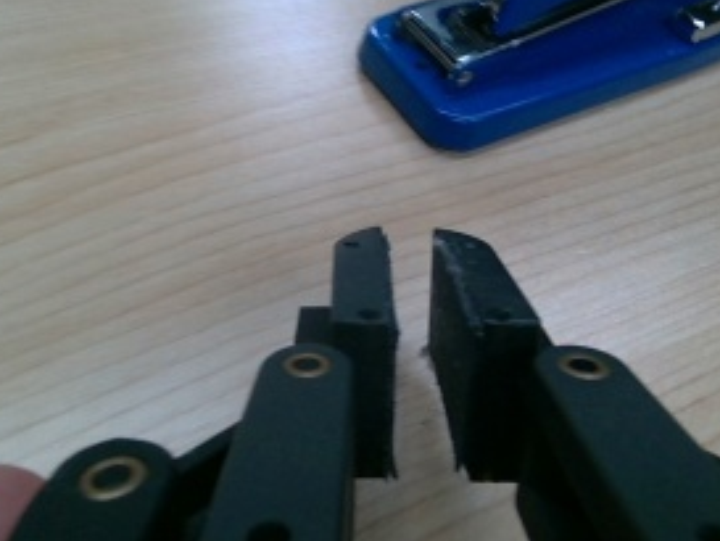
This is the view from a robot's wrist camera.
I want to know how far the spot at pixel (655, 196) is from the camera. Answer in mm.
around 148 mm
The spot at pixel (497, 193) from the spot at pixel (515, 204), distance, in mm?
around 5 mm
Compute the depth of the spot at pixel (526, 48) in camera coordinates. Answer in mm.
around 154 mm
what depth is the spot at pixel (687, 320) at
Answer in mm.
around 128 mm
